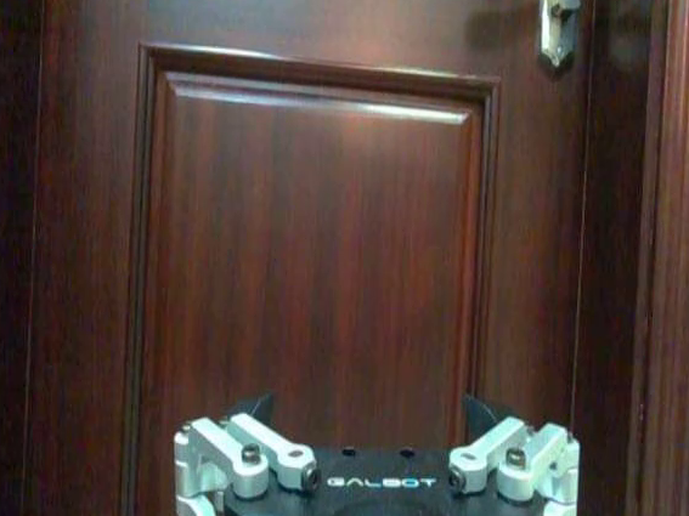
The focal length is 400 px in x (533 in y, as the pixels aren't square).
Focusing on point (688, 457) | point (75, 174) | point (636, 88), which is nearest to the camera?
point (688, 457)

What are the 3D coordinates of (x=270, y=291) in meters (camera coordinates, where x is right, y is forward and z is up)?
(-0.090, 0.486, -0.031)

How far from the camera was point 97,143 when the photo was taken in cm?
48.0

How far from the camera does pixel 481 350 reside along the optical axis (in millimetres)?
489

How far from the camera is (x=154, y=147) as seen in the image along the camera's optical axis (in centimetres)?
48.4

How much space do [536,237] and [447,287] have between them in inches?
4.77

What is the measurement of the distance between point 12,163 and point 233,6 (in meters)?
0.281

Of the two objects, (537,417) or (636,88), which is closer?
(636,88)

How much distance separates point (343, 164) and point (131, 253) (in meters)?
0.269

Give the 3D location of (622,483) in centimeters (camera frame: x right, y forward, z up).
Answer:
(28.6, 39.4, -17.4)

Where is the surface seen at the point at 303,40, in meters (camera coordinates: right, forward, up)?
(-0.050, 0.489, 0.200)

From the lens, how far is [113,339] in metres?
0.478

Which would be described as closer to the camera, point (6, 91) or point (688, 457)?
point (688, 457)

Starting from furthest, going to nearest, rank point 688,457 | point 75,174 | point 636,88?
1. point 75,174
2. point 636,88
3. point 688,457

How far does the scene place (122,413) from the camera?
1.569 ft

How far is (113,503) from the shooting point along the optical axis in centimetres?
47.7

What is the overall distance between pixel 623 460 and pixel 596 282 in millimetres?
148

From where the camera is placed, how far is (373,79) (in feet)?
1.611

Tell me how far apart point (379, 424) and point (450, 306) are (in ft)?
0.462

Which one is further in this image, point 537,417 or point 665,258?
point 537,417

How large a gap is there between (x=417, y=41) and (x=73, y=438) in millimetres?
555

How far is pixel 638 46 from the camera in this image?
0.419 metres

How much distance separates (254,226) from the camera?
48.7cm
